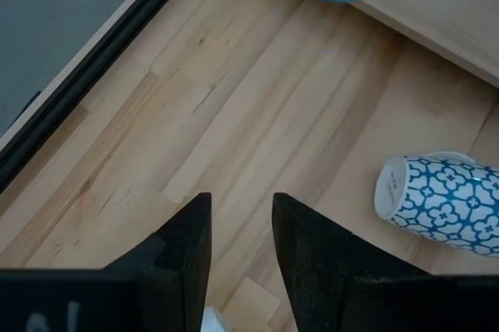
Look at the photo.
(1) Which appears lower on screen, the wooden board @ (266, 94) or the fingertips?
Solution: The fingertips
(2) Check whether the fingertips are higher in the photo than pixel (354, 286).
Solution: Yes
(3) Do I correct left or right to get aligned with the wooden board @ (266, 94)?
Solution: Right
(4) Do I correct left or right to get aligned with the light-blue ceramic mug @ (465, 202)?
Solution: Right
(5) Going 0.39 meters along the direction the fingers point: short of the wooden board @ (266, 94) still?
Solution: No
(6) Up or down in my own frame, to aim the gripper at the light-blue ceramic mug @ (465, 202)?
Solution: Down
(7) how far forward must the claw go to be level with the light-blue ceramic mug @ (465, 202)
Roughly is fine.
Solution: About 0.15 meters
